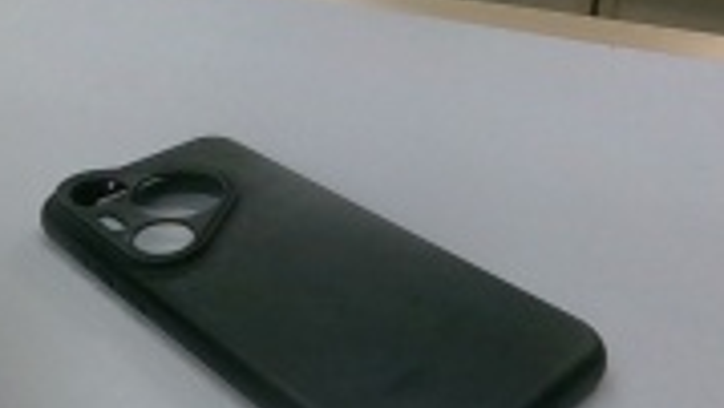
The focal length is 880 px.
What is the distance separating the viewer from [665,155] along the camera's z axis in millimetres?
332

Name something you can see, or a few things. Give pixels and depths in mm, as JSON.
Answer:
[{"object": "phone case", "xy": [317, 309], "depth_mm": 230}]

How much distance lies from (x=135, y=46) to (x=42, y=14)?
0.252 ft

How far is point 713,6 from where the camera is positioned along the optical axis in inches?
58.28

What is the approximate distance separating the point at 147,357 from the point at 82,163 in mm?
115

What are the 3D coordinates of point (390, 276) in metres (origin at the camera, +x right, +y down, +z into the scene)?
(0.007, 0.020, 0.242)

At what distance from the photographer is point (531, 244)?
0.914 ft

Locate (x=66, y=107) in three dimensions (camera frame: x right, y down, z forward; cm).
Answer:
(-12.4, -4.1, 35.9)

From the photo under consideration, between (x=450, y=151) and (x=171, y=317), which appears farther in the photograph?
(x=450, y=151)

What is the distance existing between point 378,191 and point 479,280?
0.237 feet

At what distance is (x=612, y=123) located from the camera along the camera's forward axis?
0.354 m

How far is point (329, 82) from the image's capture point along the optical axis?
1.258 feet

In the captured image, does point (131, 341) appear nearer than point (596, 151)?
Yes

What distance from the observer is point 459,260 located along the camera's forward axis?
25.0 cm

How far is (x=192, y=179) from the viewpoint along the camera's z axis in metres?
0.288

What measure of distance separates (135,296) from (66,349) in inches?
0.92

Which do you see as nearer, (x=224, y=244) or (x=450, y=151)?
(x=224, y=244)

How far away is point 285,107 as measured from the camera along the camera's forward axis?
363 millimetres
